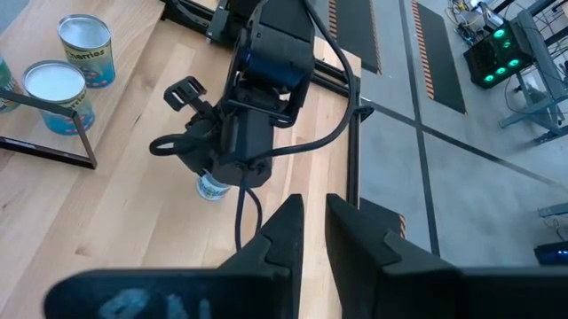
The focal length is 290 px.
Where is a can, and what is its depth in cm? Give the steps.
Position in the image: (83, 31)
Endpoints: (67, 58), (110, 42)
Size in pixels = sqrt((110 - 67)**2 + (58 - 42)**2) = 46 px
True size ~ 6.9 cm
Depth = focal length * true size / size in pixels = 290 * 6.9 / 46 = 43.5 cm
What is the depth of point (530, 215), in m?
2.497
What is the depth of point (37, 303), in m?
0.392
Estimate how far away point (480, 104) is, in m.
2.969
